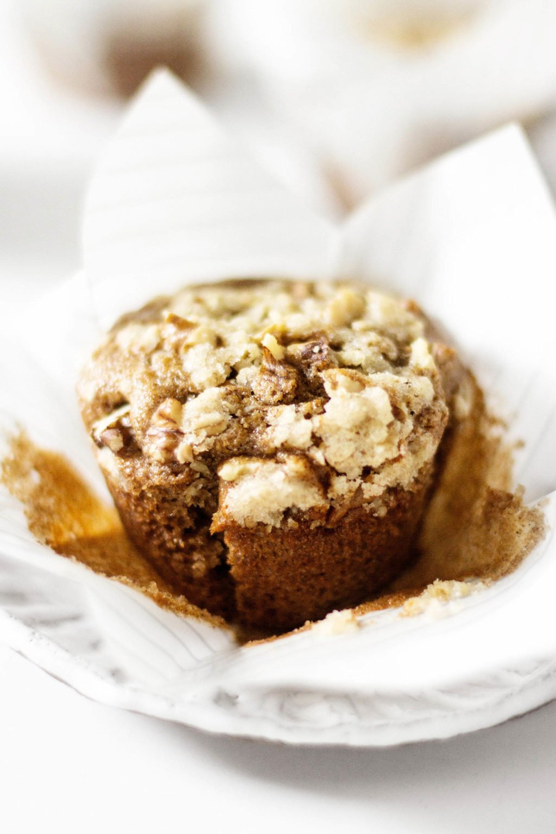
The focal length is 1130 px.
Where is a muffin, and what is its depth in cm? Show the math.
Pixel: (272, 440)
Endpoints: (88, 430), (438, 443)
Span in pixels = √((438 − 88)² + (443 − 430)²) = 350 px
Actual span ≈ 7.0 cm
Distance from the camera = focal length × actual span / span in pixels = 1130 × 7.0 / 350 = 22.6 cm
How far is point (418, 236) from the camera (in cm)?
28.2
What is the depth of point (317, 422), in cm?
21.6
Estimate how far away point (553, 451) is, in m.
0.236
